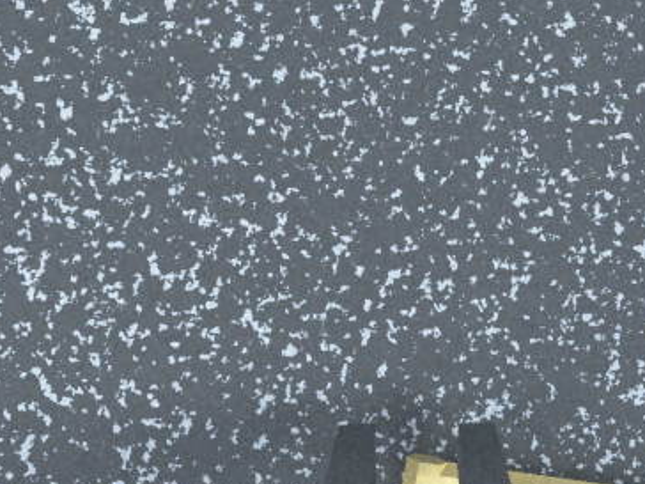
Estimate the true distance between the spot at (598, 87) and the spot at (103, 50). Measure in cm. 7.9 cm
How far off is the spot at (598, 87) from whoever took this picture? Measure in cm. 12.8 cm
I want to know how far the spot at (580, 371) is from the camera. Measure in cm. 12.7 cm
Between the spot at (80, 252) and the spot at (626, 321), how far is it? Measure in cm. 8.9 cm
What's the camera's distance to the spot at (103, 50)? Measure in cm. 13.0 cm
